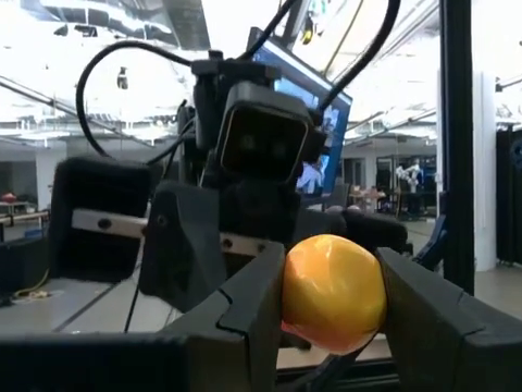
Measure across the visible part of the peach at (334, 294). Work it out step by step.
Physical span ≈ 3.1 cm
Edges: (334, 235), (334, 354)
Apparent span = 354 - 235 = 119 px
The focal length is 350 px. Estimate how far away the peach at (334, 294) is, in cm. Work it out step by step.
Distance from the camera = focal length · physical span / apparent span = 350 · 3.1 / 119 = 9.1 cm
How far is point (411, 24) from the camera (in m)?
3.505
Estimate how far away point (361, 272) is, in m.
0.090
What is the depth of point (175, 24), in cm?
383.0
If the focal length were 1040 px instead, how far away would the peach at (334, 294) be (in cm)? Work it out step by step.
Distance from the camera = focal length · physical span / apparent span = 1040 · 3.1 / 119 = 27.1 cm
